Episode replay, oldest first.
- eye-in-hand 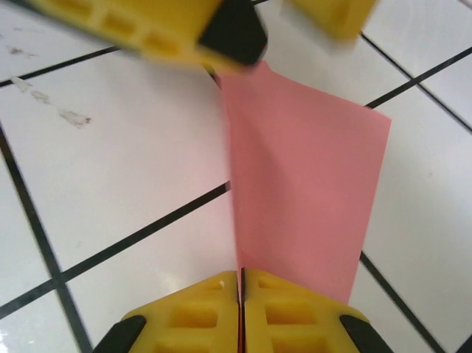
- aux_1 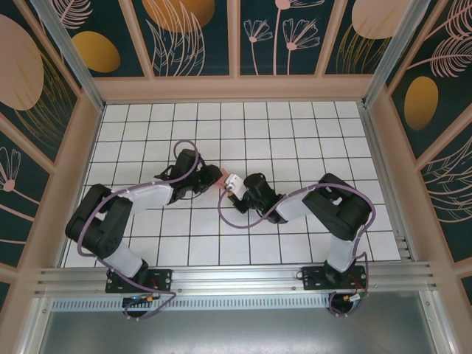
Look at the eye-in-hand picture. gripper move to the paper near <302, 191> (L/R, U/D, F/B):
0.027 m to the right, 0.011 m up, 0.043 m forward
